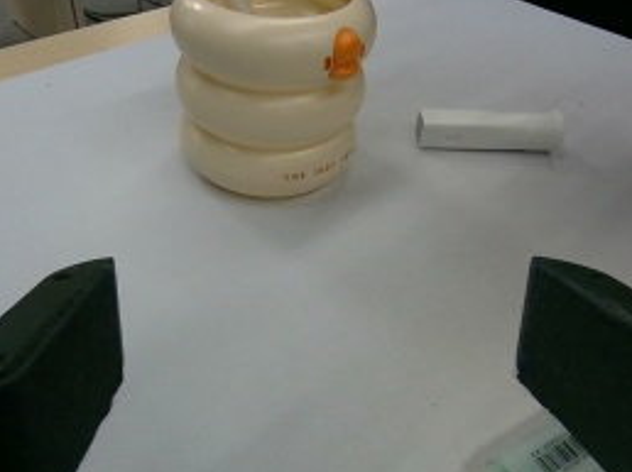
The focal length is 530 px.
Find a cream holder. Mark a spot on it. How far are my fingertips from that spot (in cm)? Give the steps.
Where the fingertips would meet: at (324, 285), depth ≈ 11.4 cm
Cream holder: at (270, 84), depth ≈ 24.2 cm
Ahead = object depth - fingertip depth = 24.2 - 11.4 = 12.8 cm
Right of the fingertips ≈ -1.3 cm
Down from the fingertips ≈ -8.3 cm
Straight-line distance = √(ahead² + right² + down²) = √(12.8² + (-1.3)² + (-8.3)²) = 15.3 cm
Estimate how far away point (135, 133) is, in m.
0.338
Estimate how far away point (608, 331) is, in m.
0.080
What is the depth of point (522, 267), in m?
0.272
